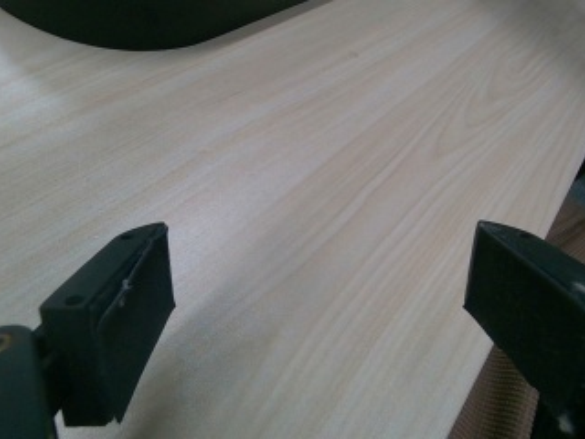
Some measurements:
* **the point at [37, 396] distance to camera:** 2 inches
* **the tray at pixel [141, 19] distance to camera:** 7 inches
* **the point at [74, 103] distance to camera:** 7 inches
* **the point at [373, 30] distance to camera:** 11 inches
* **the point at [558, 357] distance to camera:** 3 inches
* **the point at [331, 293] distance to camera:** 6 inches
